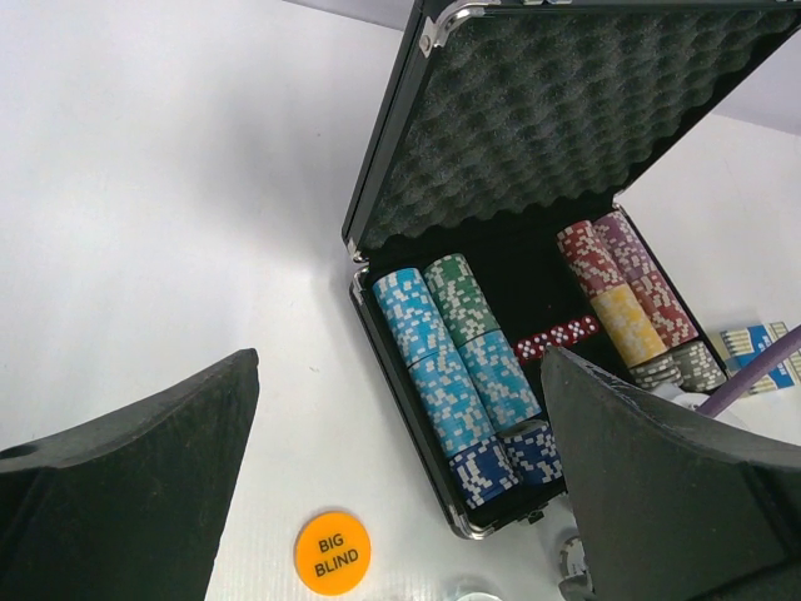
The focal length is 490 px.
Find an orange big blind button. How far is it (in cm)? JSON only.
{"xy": [332, 547], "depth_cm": 31.4}
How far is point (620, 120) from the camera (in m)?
0.365
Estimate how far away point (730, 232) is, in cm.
58.2
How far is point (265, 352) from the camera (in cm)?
35.7
